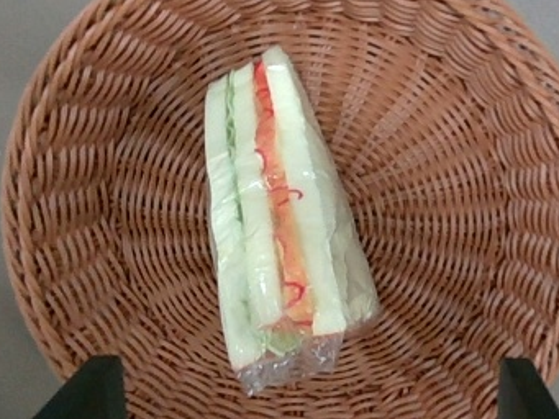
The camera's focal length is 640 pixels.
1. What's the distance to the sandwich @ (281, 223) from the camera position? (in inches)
~10.3 inches.
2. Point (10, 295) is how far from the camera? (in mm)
~401 millimetres.
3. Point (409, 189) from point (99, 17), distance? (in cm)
~17.4 centimetres.
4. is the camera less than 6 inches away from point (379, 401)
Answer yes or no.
No.
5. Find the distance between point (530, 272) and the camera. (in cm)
~32.1 centimetres.
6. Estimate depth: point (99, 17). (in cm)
~29.9 centimetres.
